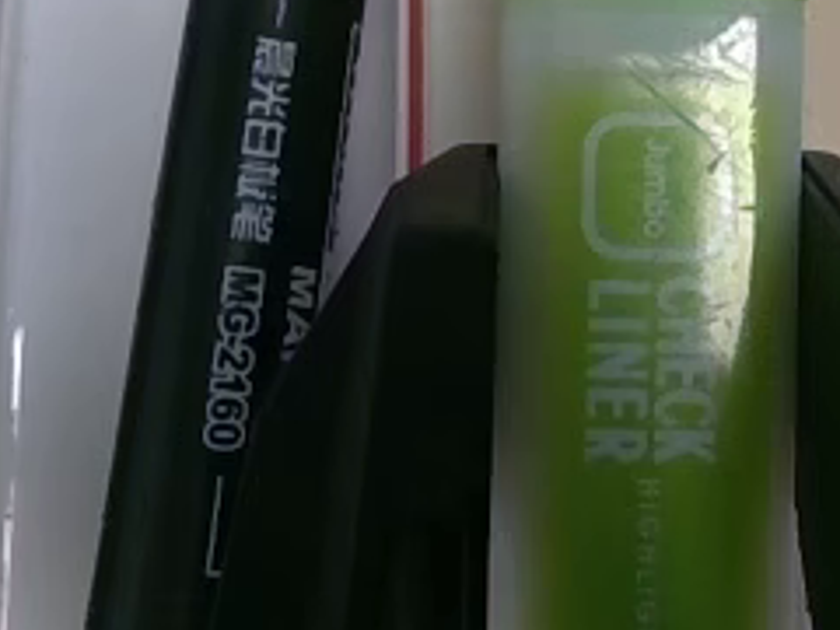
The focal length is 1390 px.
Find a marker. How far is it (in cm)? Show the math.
Location: (246, 316)
Endpoints: (163, 165), (339, 195)
Size in the image = √((339 − 163)² + (195 − 165)²) = 179 px
Real size ≈ 1.8 cm
Depth = focal length × real size ÷ size in the image = 1390 × 1.8 ÷ 179 = 14.0 cm
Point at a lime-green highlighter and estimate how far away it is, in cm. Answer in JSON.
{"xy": [649, 106], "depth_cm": 10.8}
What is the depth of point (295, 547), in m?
0.079
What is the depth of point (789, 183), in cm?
10.9
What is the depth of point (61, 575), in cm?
13.6
